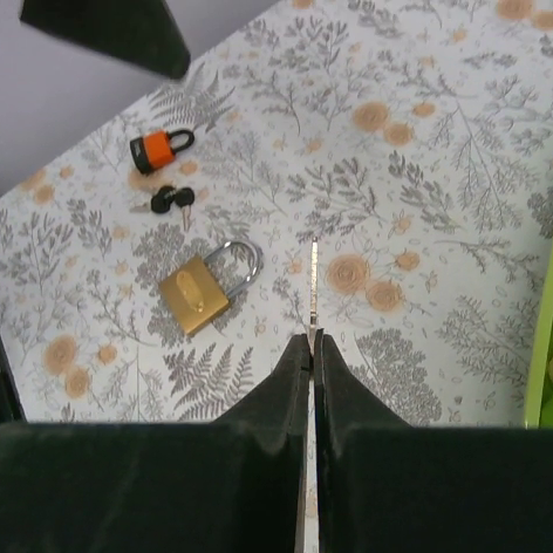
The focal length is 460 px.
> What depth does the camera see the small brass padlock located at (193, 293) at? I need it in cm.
43.4 centimeters
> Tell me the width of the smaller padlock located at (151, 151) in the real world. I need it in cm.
3.8 centimeters
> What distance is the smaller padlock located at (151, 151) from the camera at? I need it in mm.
517 millimeters
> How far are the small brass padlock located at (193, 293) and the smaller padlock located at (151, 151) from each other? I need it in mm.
192 millimeters
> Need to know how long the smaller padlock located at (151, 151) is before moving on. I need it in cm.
7.2 centimeters
